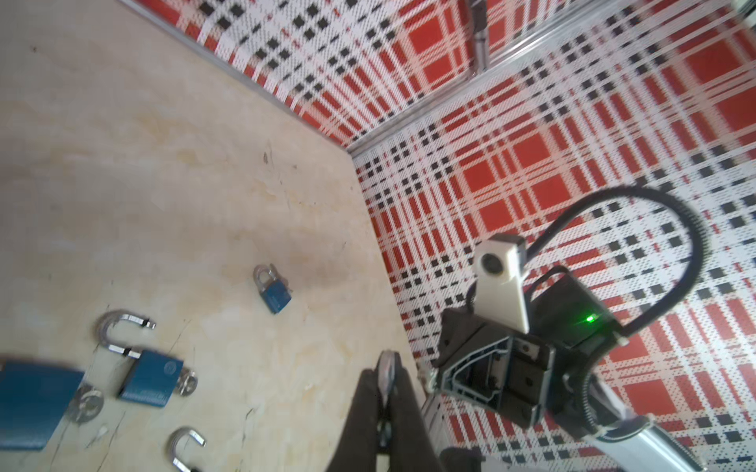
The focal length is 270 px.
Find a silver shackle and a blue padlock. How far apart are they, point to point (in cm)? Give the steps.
Silver shackle: at (185, 431), depth ≈ 24.3 cm
Blue padlock: at (274, 289), depth ≈ 37.8 cm
Offset across the image ≈ 9.9 cm
Depth offset = 37.8 − 24.3 = 13.5 cm
Straight-line distance = √(offset across the image² + depth offset²) = √(9.9² + 13.5²) = 16.7 cm
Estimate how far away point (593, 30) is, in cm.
66.7
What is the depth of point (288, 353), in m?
0.375
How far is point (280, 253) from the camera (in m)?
0.431
